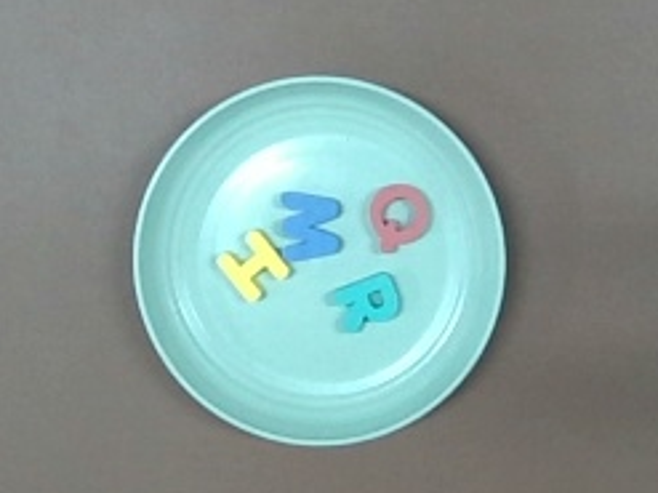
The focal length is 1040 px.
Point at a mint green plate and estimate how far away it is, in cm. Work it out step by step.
Pixel: (358, 334)
Opposite edges: (134, 261), (504, 261)
Apparent span = 504 - 134 = 370 px
Physical span: about 20.0 cm
Depth = focal length * physical span / apparent span = 1040 * 20.0 / 370 = 56.2 cm
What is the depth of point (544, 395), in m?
0.588
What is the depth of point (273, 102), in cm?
55.3
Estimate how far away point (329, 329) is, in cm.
57.6
